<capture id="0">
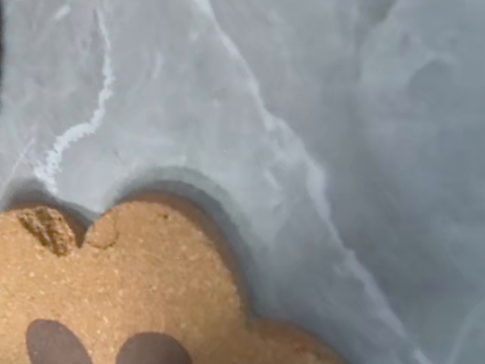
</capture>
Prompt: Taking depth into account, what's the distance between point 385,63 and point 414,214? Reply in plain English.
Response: About 0.025 metres.

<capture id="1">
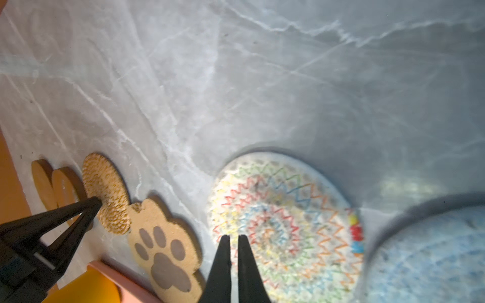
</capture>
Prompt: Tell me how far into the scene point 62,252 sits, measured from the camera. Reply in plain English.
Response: Maybe 0.193 metres.

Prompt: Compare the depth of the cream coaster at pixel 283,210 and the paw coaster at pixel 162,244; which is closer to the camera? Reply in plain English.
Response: I'd say the cream coaster.

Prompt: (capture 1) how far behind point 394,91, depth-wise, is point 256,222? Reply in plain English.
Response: The gap is 0.043 metres.

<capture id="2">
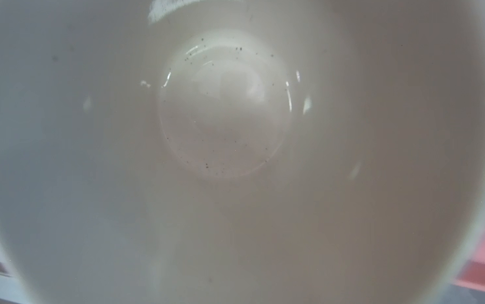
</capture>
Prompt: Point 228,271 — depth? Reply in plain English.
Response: Somewhere near 0.090 metres.

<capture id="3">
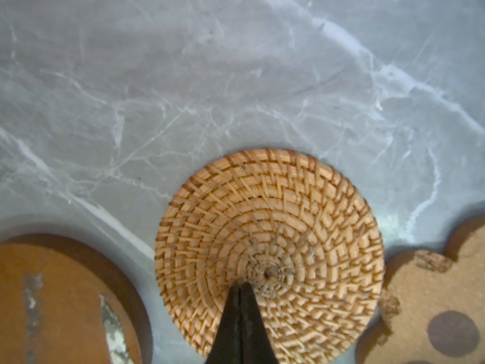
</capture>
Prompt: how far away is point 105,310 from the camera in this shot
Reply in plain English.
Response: Around 0.096 metres.

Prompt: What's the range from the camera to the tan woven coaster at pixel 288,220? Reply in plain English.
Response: Close to 0.093 metres.

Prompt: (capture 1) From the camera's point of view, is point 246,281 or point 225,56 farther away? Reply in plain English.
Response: Point 225,56 sits farther back.

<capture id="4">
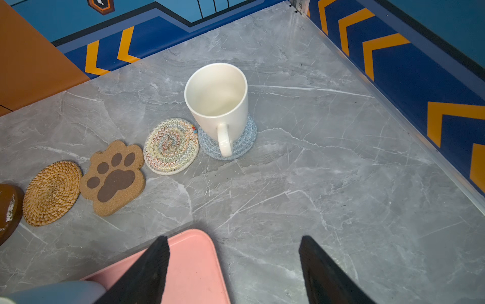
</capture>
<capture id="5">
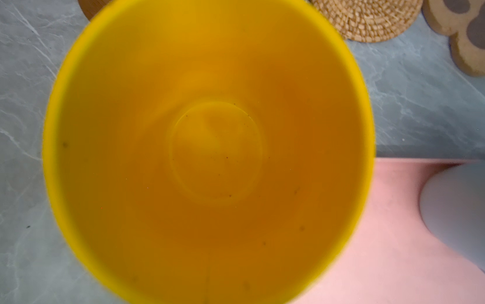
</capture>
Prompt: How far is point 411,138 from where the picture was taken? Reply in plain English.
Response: Looks like 0.191 metres.

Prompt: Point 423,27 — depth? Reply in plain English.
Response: The camera is 0.197 metres from point 423,27.

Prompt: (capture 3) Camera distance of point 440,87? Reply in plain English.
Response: It's roughly 0.087 metres from the lens.

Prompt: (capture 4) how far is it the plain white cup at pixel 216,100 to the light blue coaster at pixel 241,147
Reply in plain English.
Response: Approximately 0.084 metres.

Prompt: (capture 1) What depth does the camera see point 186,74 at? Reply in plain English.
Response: 0.126 metres.

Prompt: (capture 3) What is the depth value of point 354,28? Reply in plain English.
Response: Maybe 0.085 metres.

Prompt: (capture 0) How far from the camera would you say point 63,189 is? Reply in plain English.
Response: Maybe 0.101 metres.

